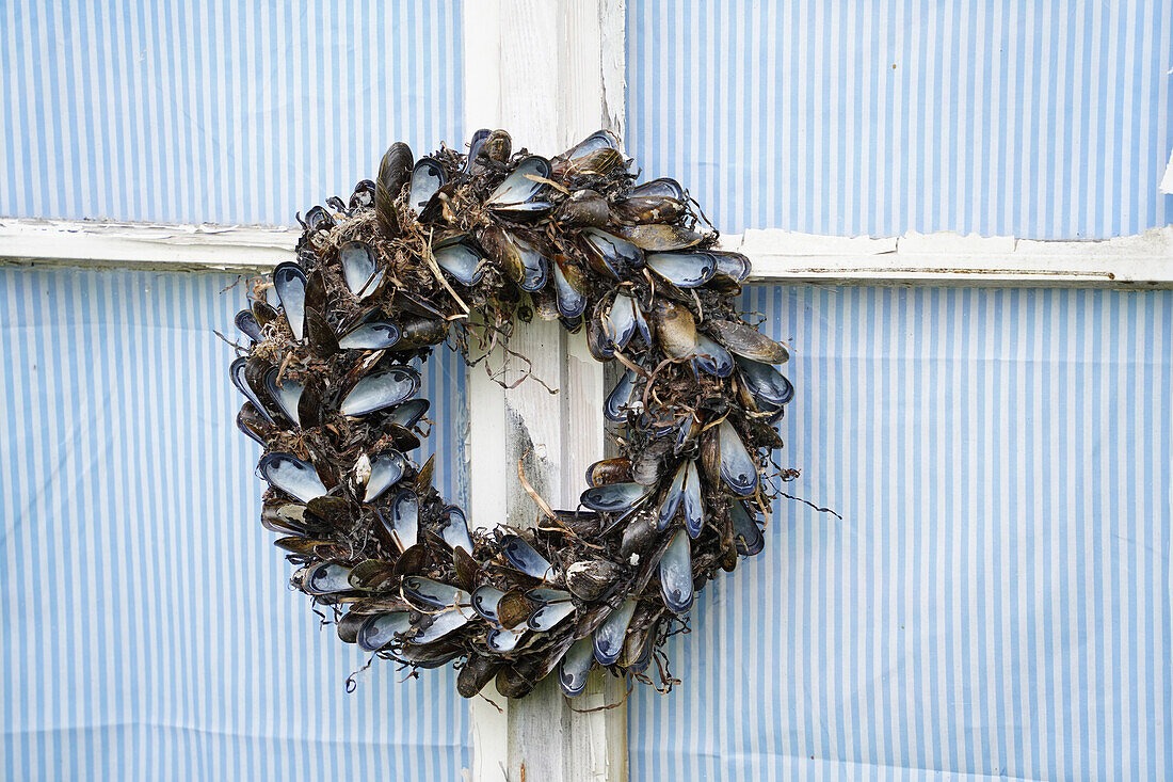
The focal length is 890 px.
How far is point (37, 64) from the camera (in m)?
0.69
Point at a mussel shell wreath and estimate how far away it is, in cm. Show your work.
Pixel: (470, 304)
Edges: (400, 144), (640, 680)
Size in pixels = sqrt((640 - 400)^2 + (680 - 144)^2) = 587 px
Real size ≈ 39.0 cm
Distance from the camera = focal length * real size / size in pixels = 890 * 39.0 / 587 = 59.1 cm
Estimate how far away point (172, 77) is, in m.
0.69
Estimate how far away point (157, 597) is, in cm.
72.1
